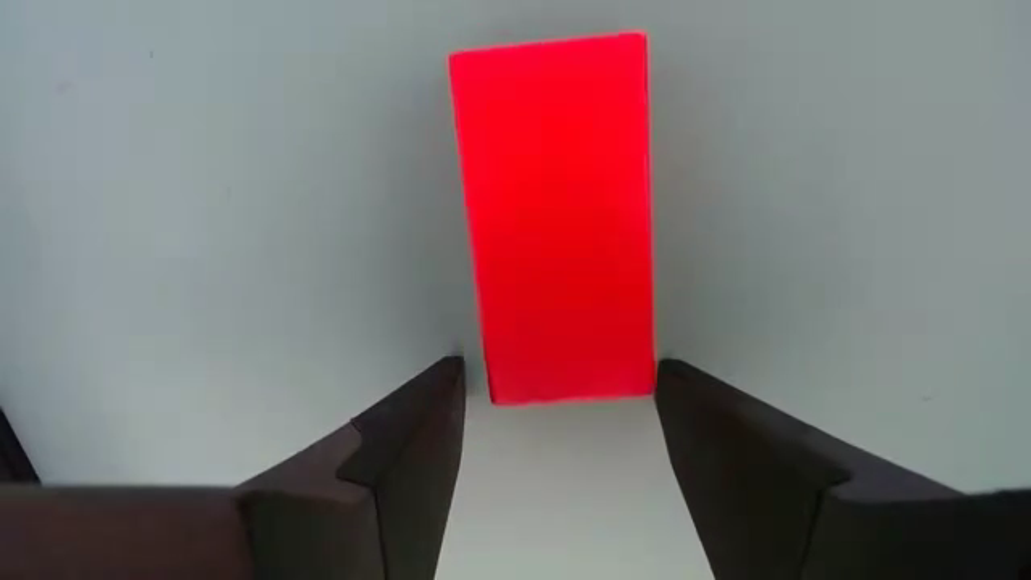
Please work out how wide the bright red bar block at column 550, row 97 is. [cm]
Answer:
2.7 centimetres
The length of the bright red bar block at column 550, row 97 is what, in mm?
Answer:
56 millimetres
